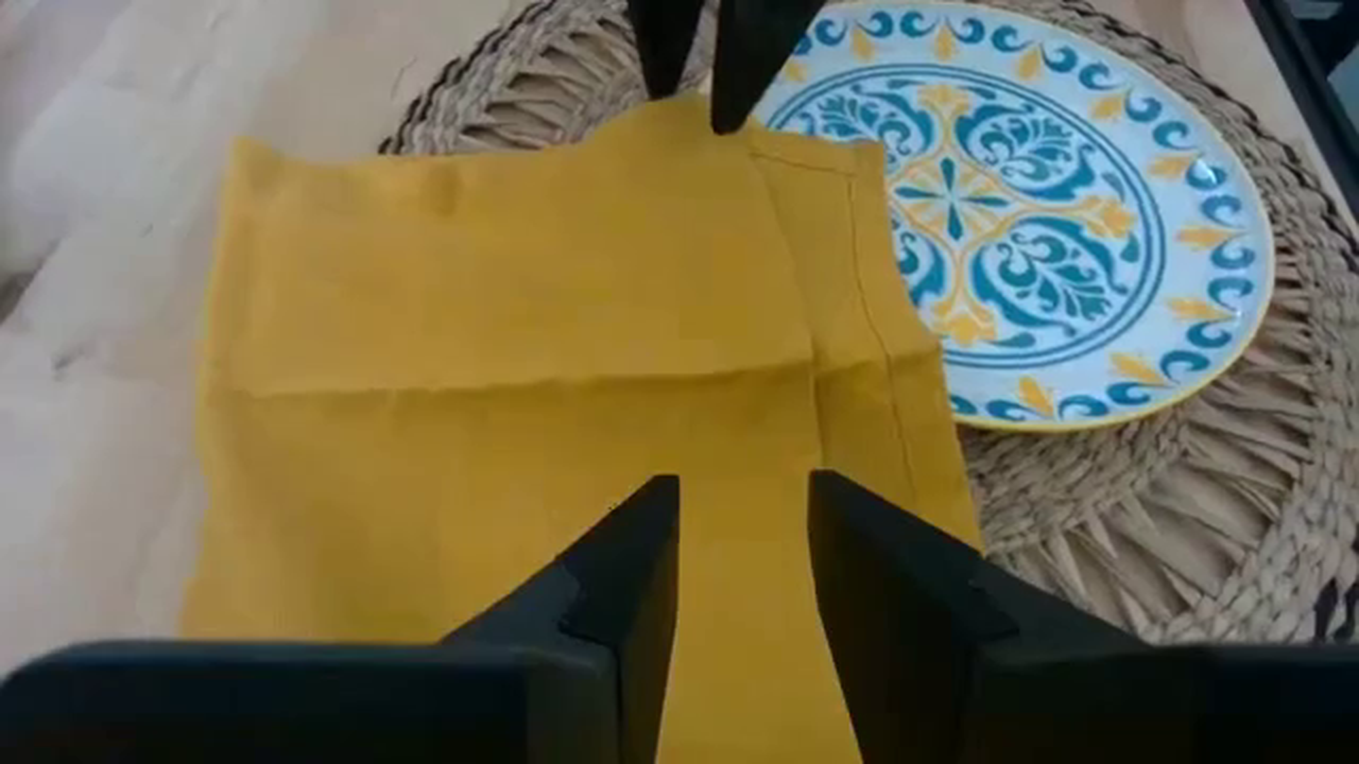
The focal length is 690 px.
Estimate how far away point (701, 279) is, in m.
0.230
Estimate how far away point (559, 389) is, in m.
0.214
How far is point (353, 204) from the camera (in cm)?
25.0
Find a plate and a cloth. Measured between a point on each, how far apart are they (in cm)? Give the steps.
Plate: pixel (1084, 240), depth ≈ 24.3 cm
Cloth: pixel (521, 330), depth ≈ 22.6 cm
Gap across the image ≈ 19.9 cm
Depth gap = 24.3 - 22.6 = 1.7 cm
Total distance = √(gap across the image² + depth gap²) = √(19.9² + 1.7²) = 20.0 cm
